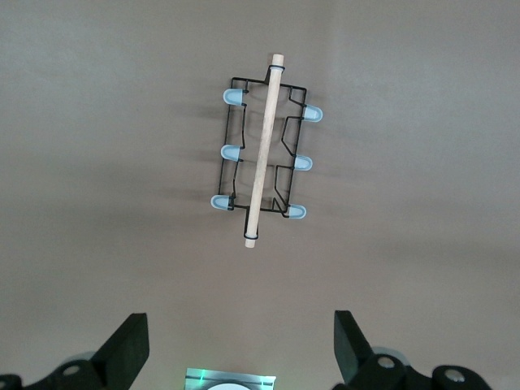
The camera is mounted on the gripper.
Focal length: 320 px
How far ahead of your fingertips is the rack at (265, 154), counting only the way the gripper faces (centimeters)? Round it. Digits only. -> 30
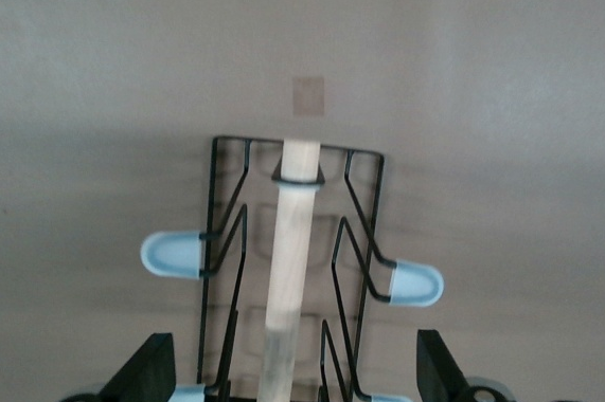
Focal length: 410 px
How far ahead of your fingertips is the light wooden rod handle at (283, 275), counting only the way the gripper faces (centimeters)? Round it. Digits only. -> 4
